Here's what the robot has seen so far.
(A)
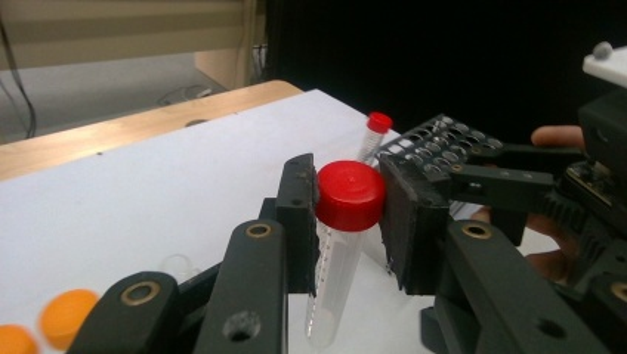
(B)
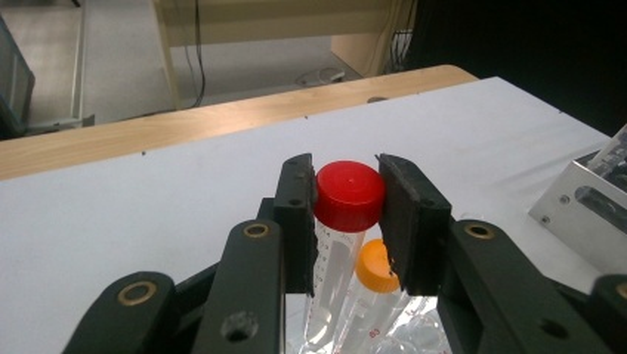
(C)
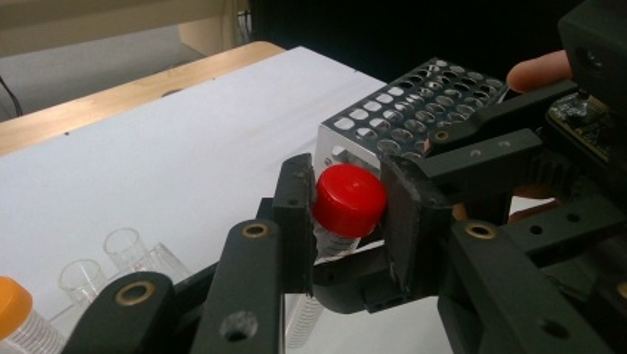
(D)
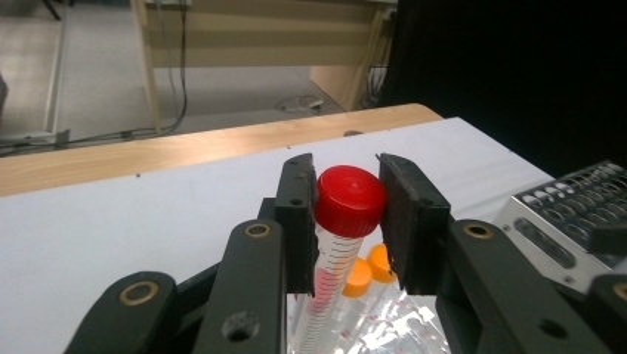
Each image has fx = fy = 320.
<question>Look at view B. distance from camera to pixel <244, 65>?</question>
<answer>Measured from the camera, pixel <244, 65> is 2.11 metres away.</answer>
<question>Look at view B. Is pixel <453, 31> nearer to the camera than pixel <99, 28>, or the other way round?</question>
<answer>Of pixel <99, 28> and pixel <453, 31>, the camera is closer to pixel <453, 31>.</answer>
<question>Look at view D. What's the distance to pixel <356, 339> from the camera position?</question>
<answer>By my estimate, pixel <356, 339> is 0.20 metres from the camera.</answer>
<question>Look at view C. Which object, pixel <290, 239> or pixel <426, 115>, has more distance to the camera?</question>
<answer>Given pixel <290, 239> and pixel <426, 115>, the farther one from the lens is pixel <426, 115>.</answer>
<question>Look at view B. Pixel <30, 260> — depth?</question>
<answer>The estimated depth of pixel <30, 260> from the camera is 0.25 metres.</answer>
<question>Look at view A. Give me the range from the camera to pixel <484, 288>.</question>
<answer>In camera coordinates, pixel <484, 288> has a depth of 0.05 metres.</answer>
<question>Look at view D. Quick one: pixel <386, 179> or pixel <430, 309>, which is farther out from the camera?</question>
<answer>Measured from the camera, the farther of pixel <430, 309> and pixel <386, 179> is pixel <430, 309>.</answer>
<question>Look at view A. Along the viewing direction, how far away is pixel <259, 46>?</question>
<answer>Relative to the camera, pixel <259, 46> sits at a depth of 1.85 metres.</answer>
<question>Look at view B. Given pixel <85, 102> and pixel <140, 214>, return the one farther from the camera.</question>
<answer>Measured from the camera, the farther of pixel <85, 102> and pixel <140, 214> is pixel <85, 102>.</answer>
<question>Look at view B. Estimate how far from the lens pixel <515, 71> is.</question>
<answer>From the lens, pixel <515, 71> is about 1.10 metres away.</answer>
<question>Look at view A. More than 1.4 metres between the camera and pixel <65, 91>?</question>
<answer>Yes</answer>
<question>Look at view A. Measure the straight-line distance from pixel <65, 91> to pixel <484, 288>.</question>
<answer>The estimated distance from pixel <484, 288> to pixel <65, 91> is 2.30 metres.</answer>
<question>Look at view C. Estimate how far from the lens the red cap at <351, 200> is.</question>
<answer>The distance from the camera to the red cap at <351, 200> comes out to 0.10 metres.</answer>
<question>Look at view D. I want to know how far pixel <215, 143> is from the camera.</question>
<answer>The camera is separated from pixel <215, 143> by 0.49 metres.</answer>
